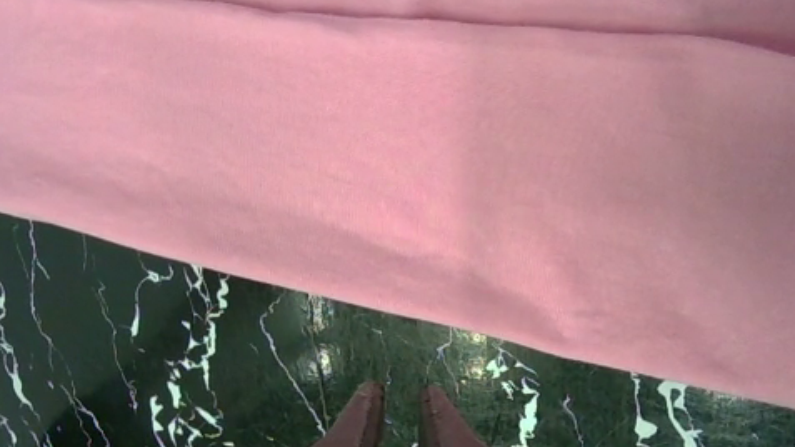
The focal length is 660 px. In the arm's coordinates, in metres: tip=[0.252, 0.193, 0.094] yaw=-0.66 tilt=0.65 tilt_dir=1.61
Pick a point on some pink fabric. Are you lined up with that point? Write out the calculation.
Pink fabric: pixel (642, 152)
Going straight down, the gripper lands at: (508, 288)
Error right in the picture ≈ 0.036 m
Error up in the picture ≈ 0.046 m
Picture right, in the arm's axes = (cos(yaw), sin(yaw)) = (cos(-0.66), sin(-0.66)) = (0.790, -0.613)
Picture up, in the arm's axes = (-sin(yaw), cos(yaw)) = (0.613, 0.790)
Move = error right × picture right + error up × picture up = 0.036 × (0.790, -0.613) + 0.046 × (0.613, 0.790) = (0.057, 0.014) m
Goal = tip + move = (0.252, 0.193) + (0.057, 0.014) = (0.309, 0.207) m
Length of the move = √(0.057² + 0.014²) = 0.059 m
Lined up (within 0.02 m)? 0.059 ≥ 0.02, so no
